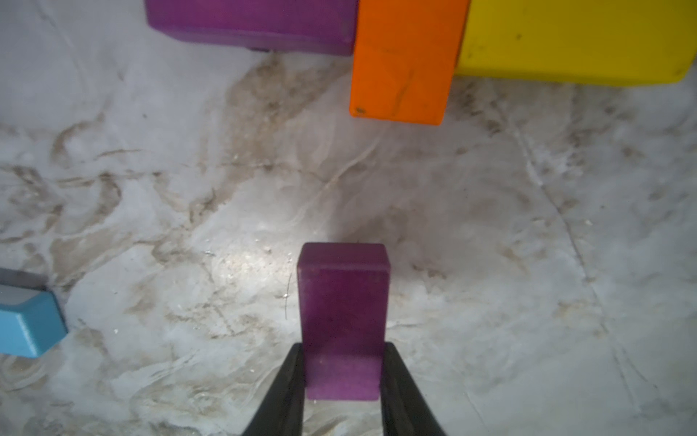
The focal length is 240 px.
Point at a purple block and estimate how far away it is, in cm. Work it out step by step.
Position in the image: (342, 271)
Endpoints: (300, 321), (385, 322)
Span in the image = √((385 - 300)² + (322 - 321)²) = 85 px
Actual span ≈ 2.8 cm
Depth = focal length × actual span / span in the image = 240 × 2.8 / 85 = 7.9 cm
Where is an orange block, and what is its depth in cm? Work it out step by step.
Position in the image: (410, 32)
Endpoints: (354, 52), (455, 62)
Span in the image = √((455 - 354)² + (62 - 52)²) = 101 px
Actual span ≈ 2.8 cm
Depth = focal length × actual span / span in the image = 240 × 2.8 / 101 = 6.7 cm
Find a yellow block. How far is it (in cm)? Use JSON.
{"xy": [591, 41], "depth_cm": 6.6}
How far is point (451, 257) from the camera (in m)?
0.104
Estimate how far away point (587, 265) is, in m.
0.102
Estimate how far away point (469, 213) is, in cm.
9.7
